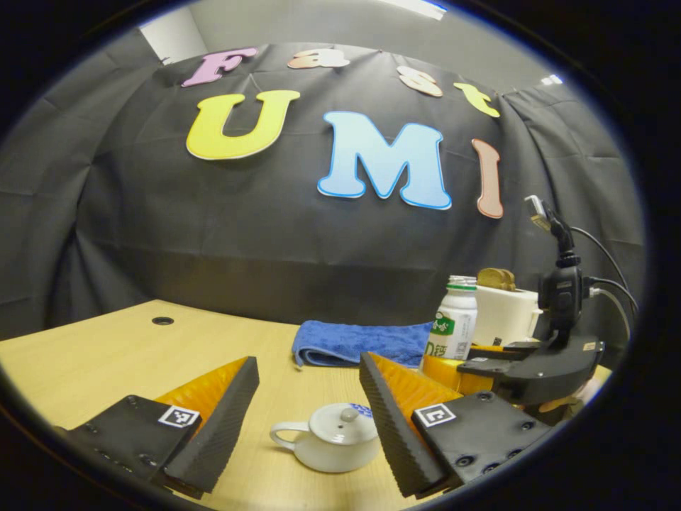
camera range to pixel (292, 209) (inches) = 22.4
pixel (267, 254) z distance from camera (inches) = 22.0
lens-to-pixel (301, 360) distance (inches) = 13.6
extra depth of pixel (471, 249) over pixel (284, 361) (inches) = 8.7
